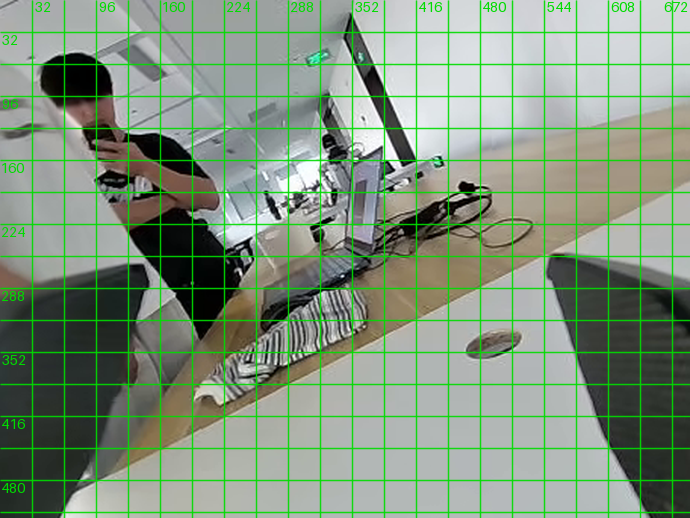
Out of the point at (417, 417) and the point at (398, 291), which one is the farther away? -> the point at (398, 291)
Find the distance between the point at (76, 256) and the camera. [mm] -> 784 mm
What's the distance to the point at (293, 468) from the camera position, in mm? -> 383 mm
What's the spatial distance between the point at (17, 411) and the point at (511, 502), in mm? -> 275 mm
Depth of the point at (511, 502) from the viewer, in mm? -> 266 mm
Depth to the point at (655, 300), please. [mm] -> 63 mm
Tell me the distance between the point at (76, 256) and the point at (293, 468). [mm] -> 616 mm
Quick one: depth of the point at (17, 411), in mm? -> 57 mm
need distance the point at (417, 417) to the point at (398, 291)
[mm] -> 389 mm
